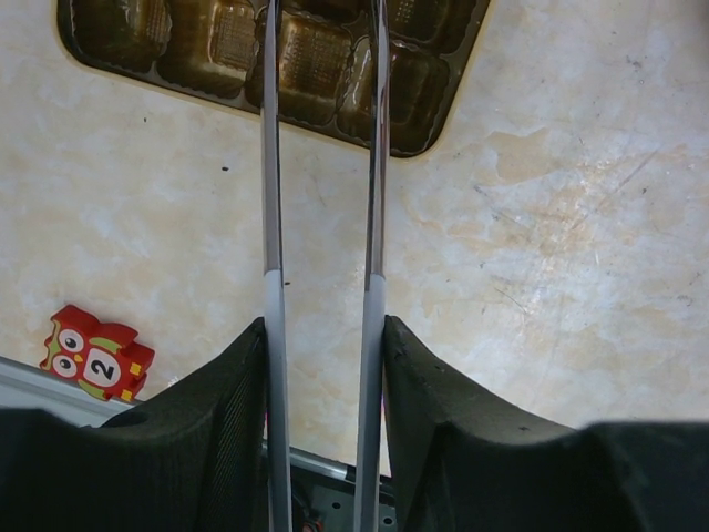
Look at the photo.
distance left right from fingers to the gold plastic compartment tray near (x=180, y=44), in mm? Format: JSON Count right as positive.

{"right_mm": -71}

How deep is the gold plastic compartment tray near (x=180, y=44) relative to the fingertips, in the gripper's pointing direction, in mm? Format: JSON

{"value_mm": 146}

